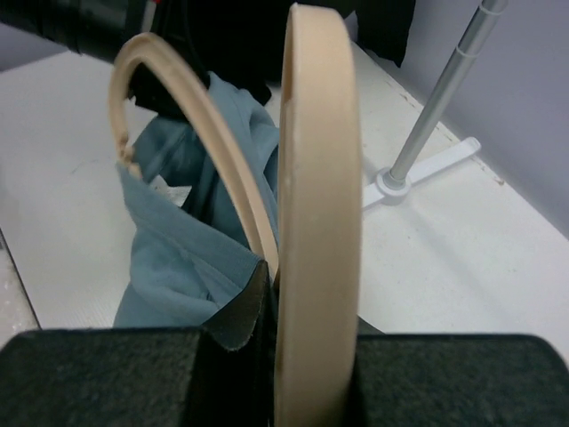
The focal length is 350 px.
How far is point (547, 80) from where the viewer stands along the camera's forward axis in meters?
0.502

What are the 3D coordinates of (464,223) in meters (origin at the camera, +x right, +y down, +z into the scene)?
(0.275, 0.007, 0.553)

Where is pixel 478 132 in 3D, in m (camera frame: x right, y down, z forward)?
(0.342, -0.157, 0.633)

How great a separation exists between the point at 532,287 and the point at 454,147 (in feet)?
0.828

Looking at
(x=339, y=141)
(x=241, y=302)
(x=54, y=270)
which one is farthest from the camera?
(x=54, y=270)

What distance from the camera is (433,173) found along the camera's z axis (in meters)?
0.577

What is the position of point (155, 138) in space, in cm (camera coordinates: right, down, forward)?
(-11.1, -6.5, 28.2)

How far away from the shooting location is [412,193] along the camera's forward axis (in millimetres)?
570

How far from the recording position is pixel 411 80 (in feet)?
2.259

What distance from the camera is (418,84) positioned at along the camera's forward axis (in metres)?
0.681

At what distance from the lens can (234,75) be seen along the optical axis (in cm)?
61.4

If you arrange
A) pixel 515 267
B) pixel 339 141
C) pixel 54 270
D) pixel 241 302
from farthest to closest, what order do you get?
1. pixel 515 267
2. pixel 54 270
3. pixel 241 302
4. pixel 339 141

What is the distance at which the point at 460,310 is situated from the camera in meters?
0.489

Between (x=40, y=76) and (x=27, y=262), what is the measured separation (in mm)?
355

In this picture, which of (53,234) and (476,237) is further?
(476,237)

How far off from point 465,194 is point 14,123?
75.0cm

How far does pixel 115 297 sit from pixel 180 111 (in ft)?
0.936

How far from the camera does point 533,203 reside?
1.944 feet

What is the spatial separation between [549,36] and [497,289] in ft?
1.177

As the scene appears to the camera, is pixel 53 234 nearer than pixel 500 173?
Yes

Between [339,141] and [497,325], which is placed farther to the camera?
[497,325]

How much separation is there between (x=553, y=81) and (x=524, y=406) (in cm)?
62.3

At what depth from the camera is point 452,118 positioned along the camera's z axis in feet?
2.174
